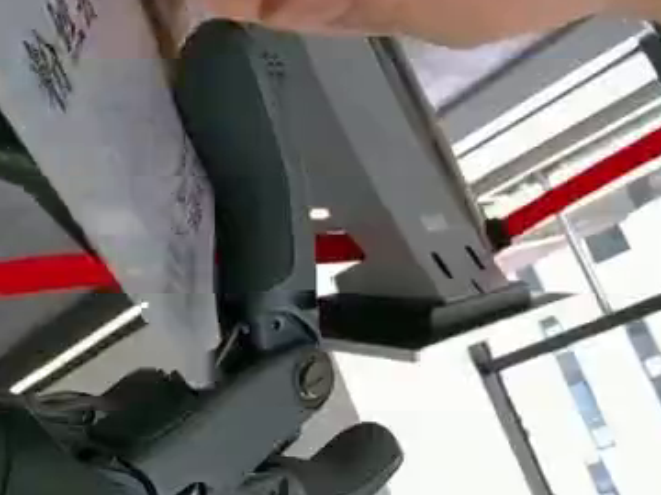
What's the 3D distance pixel (487, 297) to pixel (492, 70)? Round it.
Answer:
2.2 meters.
Tell me if pixel (344, 180) is nearer to the camera than 0.6 meters. Return a boolean.
Answer:
False
How far is pixel (492, 70) from me, looking through this camera? Round it.
Answer:
3.2 meters.
Estimate the distance from the camera to pixel (351, 158). Round it.
Answer:
1.2 meters.
Find the distance between pixel (461, 270) and the camera. Round it.
Answer:
1.2 meters.
